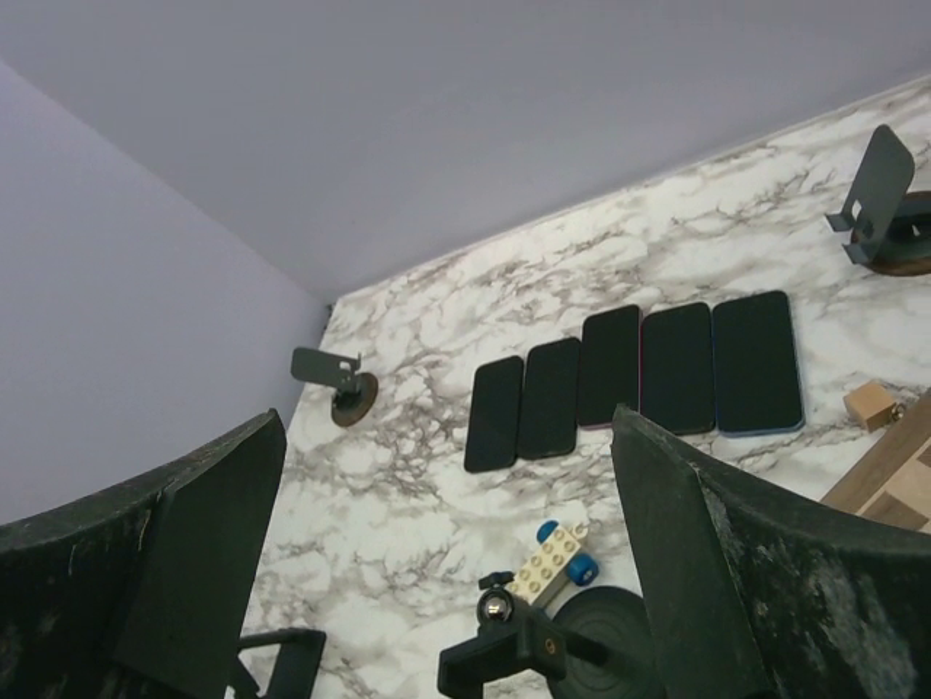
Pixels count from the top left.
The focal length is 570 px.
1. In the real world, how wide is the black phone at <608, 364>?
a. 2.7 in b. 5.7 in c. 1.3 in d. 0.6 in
a.
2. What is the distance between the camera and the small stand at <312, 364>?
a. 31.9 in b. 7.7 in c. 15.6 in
a.
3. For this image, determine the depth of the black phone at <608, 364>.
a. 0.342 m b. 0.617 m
b.
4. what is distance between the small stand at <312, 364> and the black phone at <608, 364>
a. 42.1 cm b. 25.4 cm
a.
